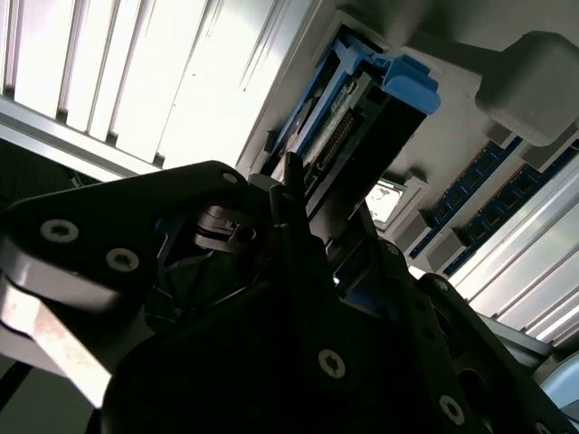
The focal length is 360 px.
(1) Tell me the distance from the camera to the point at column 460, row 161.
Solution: 27.3 centimeters
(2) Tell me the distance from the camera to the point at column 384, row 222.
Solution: 29.1 centimeters
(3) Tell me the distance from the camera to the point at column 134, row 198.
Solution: 8.5 centimeters
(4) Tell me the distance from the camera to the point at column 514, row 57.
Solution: 11.6 centimeters
